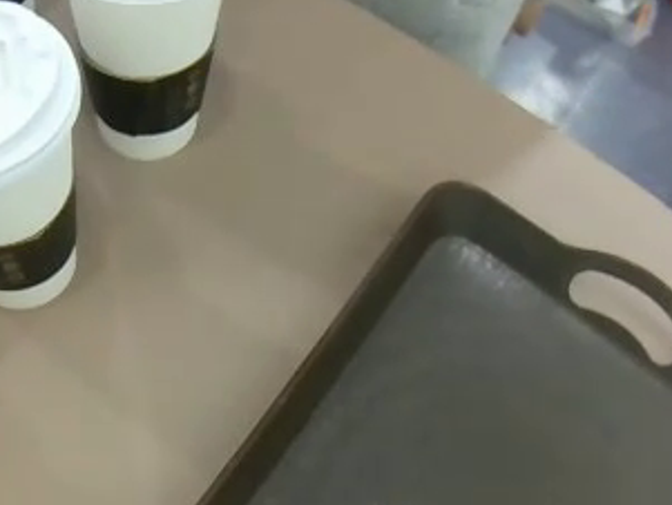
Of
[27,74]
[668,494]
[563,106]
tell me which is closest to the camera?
[27,74]

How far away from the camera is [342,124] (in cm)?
50.8

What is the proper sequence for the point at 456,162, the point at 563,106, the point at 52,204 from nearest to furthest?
the point at 52,204
the point at 456,162
the point at 563,106

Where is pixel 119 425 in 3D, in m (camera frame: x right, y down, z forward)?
(-0.110, 0.089, 0.399)

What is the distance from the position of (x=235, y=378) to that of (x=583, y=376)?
0.204m

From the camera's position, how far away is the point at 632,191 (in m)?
0.533

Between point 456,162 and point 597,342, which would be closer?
point 597,342

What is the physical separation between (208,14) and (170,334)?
169 mm

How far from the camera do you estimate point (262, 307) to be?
0.444 metres

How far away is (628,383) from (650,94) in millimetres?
1581

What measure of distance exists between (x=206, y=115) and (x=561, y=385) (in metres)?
0.267

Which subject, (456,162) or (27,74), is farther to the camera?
(456,162)

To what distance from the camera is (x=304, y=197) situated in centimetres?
47.9

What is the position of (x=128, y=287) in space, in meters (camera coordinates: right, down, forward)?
(-0.113, 0.019, 0.433)

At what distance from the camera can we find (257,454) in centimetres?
38.7

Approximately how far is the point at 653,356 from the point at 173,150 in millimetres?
320

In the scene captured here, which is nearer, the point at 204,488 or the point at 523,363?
the point at 204,488

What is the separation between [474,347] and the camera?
45.4cm

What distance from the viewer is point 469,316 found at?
1.518 feet

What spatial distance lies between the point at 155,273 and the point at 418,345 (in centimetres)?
15.1

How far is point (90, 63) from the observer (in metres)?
0.397

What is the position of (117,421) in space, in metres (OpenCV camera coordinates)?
(-0.112, 0.087, 0.400)

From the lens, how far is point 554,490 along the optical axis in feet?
1.402
